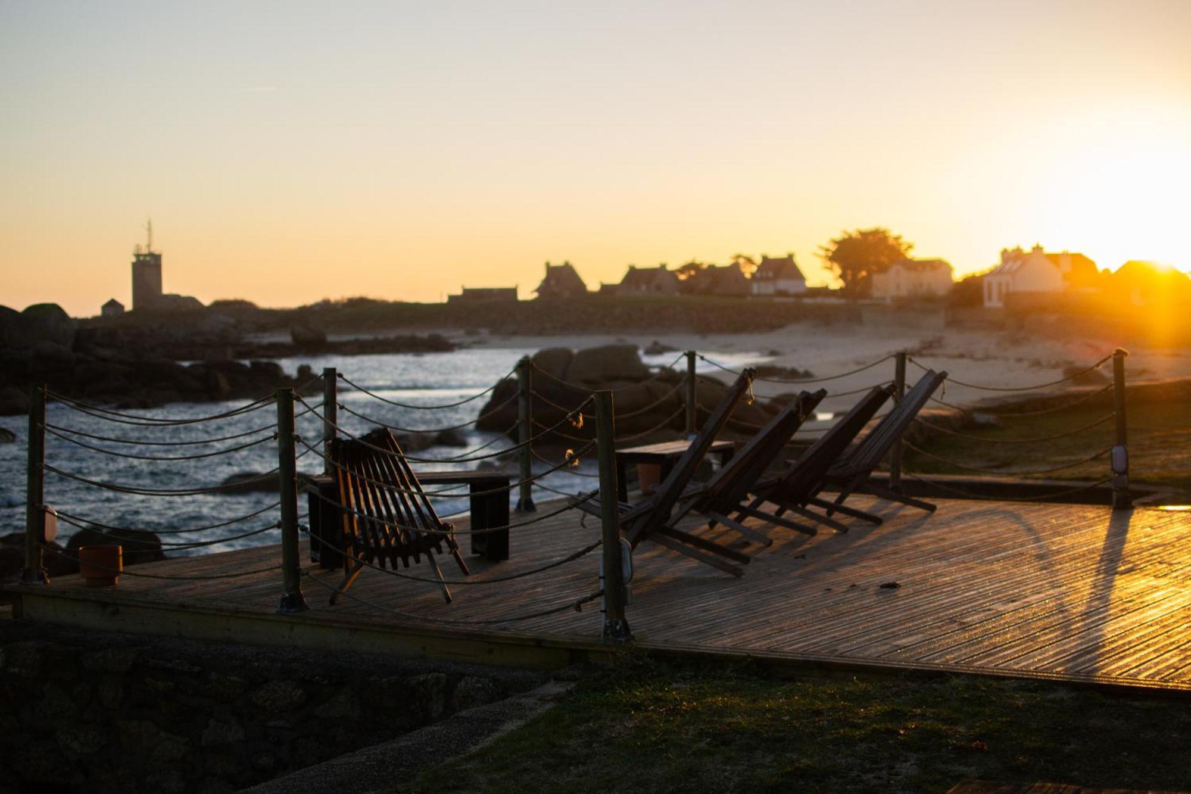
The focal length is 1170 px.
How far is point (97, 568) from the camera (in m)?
7.152
